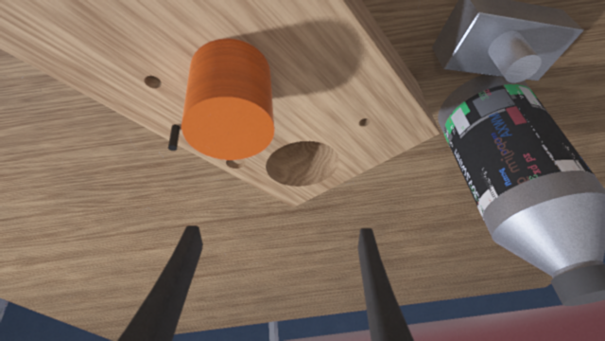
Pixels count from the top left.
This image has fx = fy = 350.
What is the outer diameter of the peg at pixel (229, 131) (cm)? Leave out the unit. 3.9
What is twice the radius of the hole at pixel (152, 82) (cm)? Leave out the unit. 0.8
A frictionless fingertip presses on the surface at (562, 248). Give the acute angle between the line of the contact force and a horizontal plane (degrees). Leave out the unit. 35
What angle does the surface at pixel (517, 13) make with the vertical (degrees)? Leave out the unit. 0
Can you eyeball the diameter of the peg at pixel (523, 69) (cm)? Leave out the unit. 1.9
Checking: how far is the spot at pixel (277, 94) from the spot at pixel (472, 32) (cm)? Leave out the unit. 11.8
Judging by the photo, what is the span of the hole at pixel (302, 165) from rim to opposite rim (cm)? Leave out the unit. 5.0
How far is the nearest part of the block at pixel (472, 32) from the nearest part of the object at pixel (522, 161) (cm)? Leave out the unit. 1.0
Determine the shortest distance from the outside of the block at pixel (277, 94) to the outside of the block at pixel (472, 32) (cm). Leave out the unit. 1.9
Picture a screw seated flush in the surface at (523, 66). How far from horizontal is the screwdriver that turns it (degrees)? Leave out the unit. 90
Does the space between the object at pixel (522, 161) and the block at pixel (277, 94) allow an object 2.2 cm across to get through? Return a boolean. true
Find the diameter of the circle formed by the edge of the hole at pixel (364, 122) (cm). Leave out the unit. 0.7
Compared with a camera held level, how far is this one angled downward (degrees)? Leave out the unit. 36
